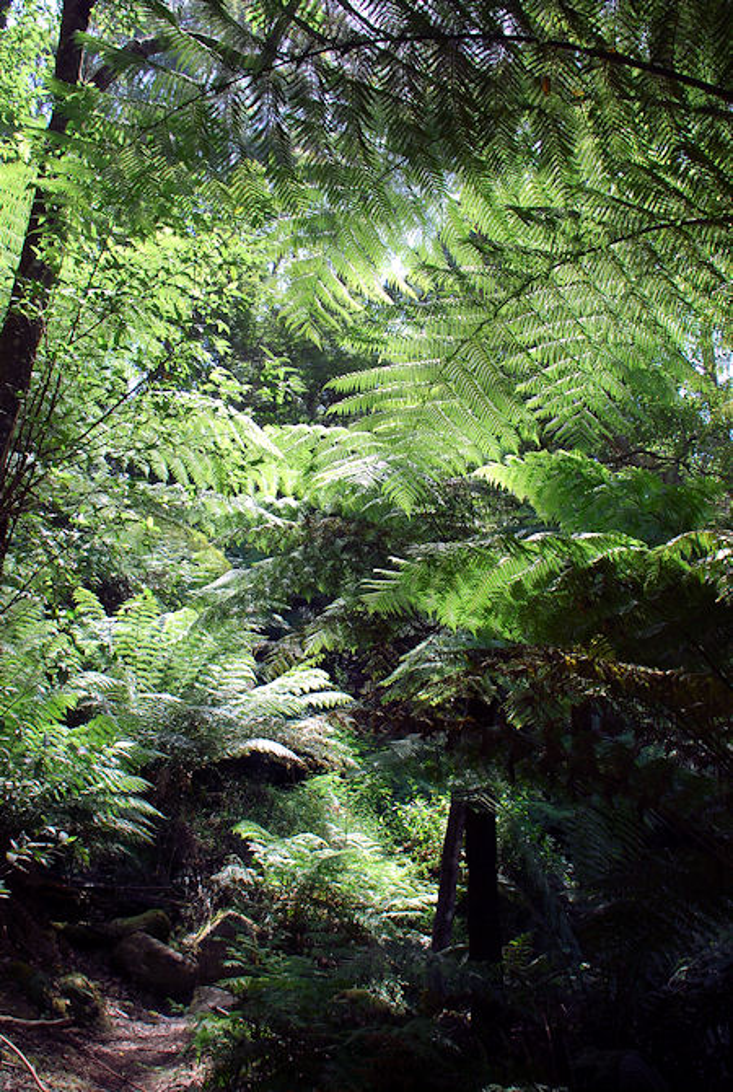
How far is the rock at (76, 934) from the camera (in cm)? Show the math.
Opposite edges: (56, 934), (105, 936)
Actual size ~ 34.1 cm
Size in pixels = sqrt((105 - 56)**2 + (936 - 934)**2) = 49 px
Focal length ~ 660 px
Depth = focal length * actual size / size in pixels = 660 * 34.1 / 49 = 459.3 cm
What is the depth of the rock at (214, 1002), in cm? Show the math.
Opposite edges: (191, 1001), (234, 1000)
Actual size ~ 28.6 cm
Size in pixels = sqrt((234 - 191)**2 + (1001 - 1000)**2) = 43 px
Depth = focal length * actual size / size in pixels = 660 * 28.6 / 43 = 439.0 cm
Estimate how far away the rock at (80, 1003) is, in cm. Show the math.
Opposite edges: (69, 973), (96, 1025)
Actual size ~ 32.8 cm
Size in pixels = sqrt((96 - 69)**2 + (1025 - 973)**2) = 59 px
Depth = focal length * actual size / size in pixels = 660 * 32.8 / 59 = 366.9 cm
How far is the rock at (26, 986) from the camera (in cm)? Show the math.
Opposite edges: (0, 963), (52, 1006)
Actual size ~ 36.0 cm
Size in pixels = sqrt((52 - 0)**2 + (1006 - 963)**2) = 67 px
Depth = focal length * actual size / size in pixels = 660 * 36.0 / 67 = 354.6 cm
